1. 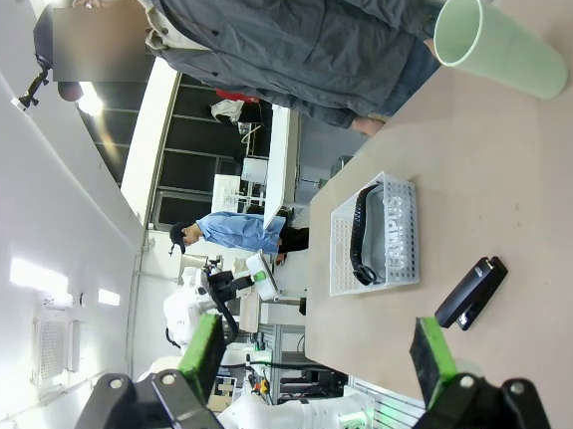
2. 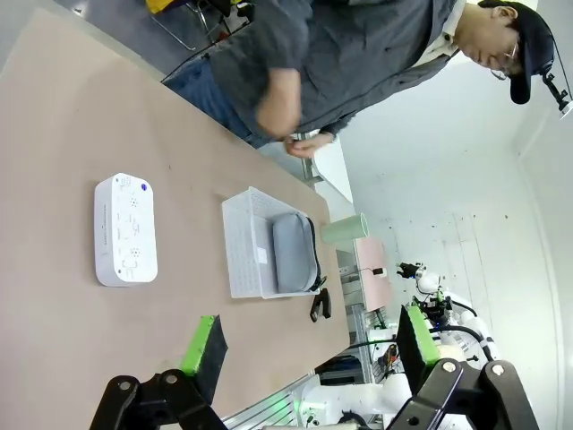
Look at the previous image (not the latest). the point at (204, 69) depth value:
0.8 m
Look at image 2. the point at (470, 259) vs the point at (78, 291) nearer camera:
the point at (78, 291)
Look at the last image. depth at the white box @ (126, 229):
0.4 m
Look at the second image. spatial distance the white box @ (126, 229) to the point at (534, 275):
3.5 m
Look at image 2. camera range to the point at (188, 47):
2.2 m
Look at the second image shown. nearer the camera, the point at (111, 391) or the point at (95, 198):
the point at (111, 391)
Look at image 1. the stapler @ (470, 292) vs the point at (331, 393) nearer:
the stapler @ (470, 292)
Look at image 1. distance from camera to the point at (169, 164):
6.9 m
